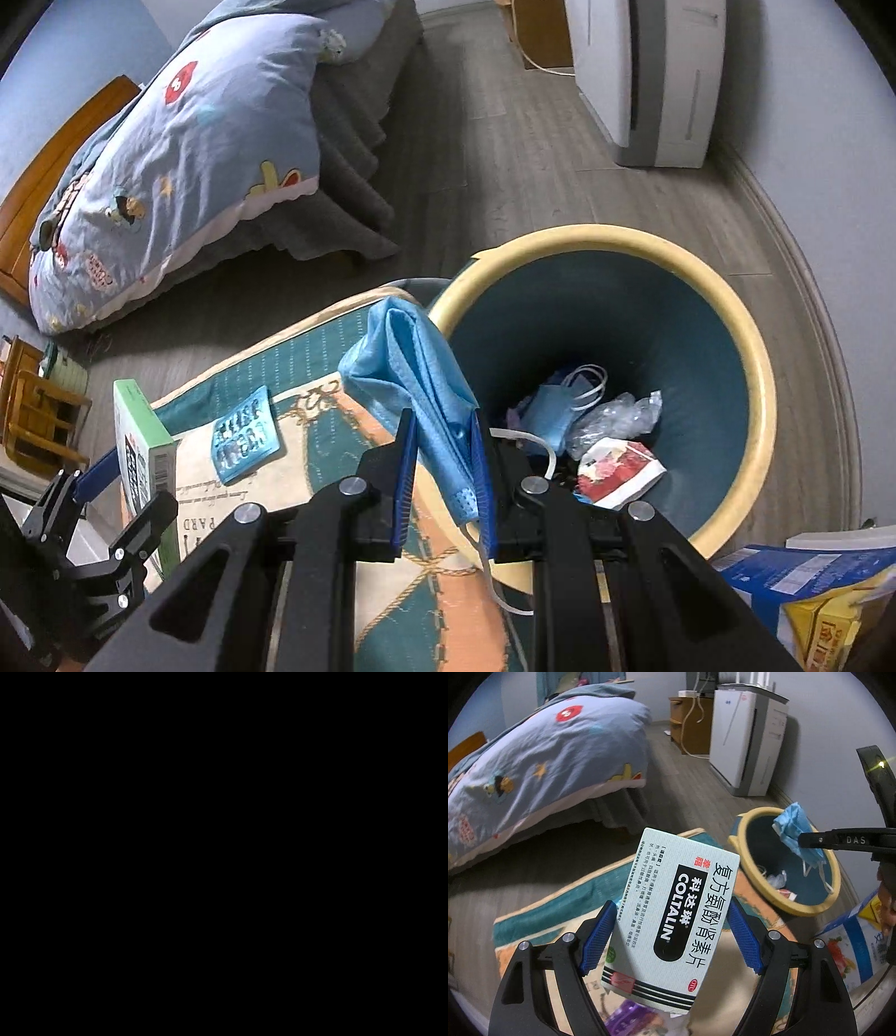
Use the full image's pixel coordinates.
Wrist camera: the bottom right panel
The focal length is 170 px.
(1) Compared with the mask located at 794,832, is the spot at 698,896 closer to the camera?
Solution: yes
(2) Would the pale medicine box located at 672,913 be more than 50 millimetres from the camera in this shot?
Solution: yes
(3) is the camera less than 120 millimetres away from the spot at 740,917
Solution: yes
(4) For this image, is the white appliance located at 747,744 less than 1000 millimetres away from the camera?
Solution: yes
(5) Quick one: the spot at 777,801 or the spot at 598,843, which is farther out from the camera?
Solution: the spot at 777,801
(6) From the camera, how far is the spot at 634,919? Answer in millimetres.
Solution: 104 millimetres
